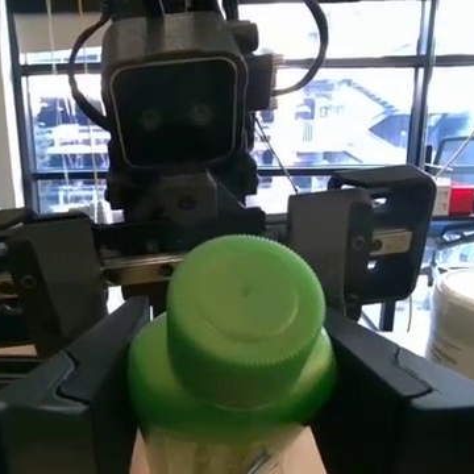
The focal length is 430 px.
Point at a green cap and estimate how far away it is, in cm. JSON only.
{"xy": [245, 291], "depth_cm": 6.4}
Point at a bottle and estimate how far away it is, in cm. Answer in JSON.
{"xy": [231, 368], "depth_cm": 6.1}
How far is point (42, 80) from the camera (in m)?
3.183
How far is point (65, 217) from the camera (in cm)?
14.6
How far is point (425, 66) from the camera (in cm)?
322.0
